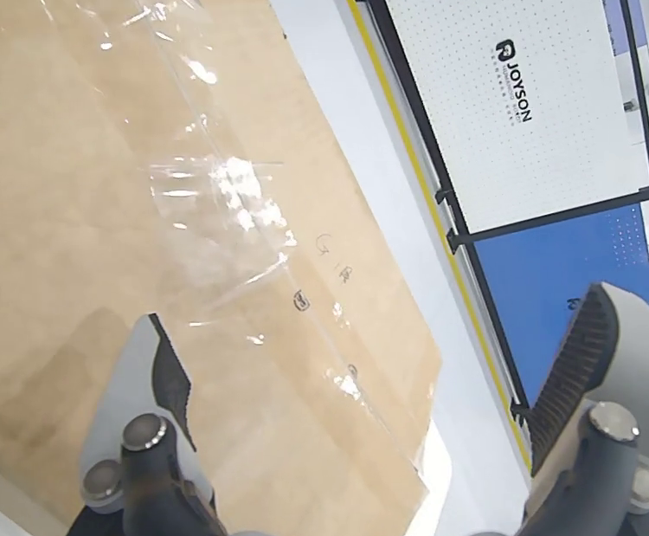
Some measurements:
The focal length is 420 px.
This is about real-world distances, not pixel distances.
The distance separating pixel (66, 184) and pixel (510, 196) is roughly 2.51 m.
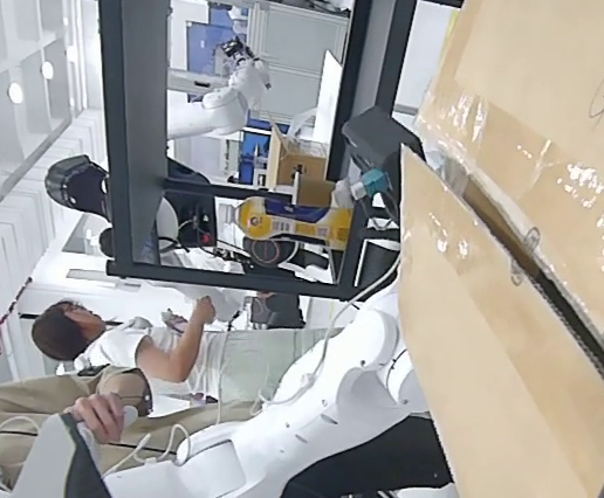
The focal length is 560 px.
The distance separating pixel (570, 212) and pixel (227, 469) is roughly 0.53 m.
